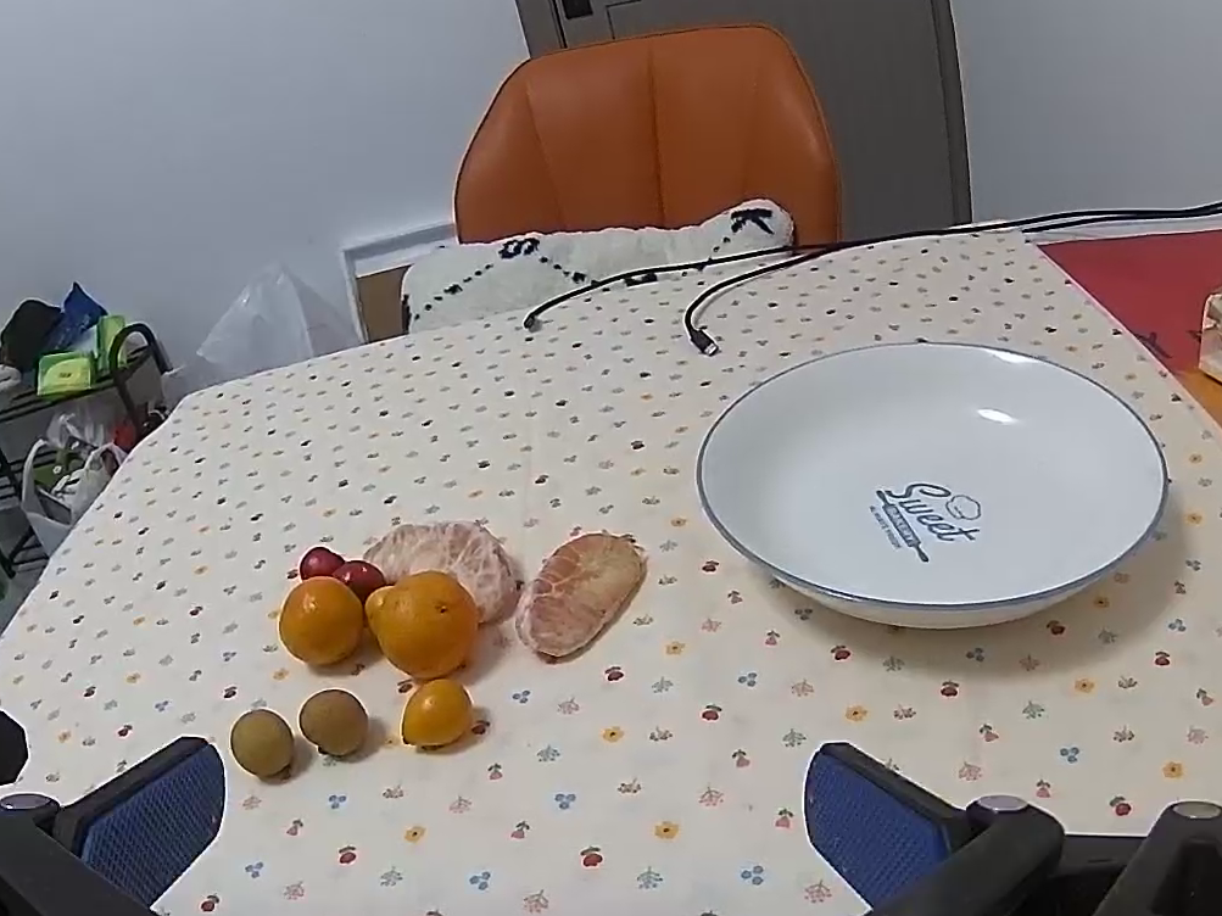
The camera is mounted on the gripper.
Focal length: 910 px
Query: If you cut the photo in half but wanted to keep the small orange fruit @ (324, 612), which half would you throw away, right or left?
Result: right
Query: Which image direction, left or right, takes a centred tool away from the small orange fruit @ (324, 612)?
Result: right
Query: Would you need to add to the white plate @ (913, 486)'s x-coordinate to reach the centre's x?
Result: no
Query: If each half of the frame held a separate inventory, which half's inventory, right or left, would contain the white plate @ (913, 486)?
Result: right
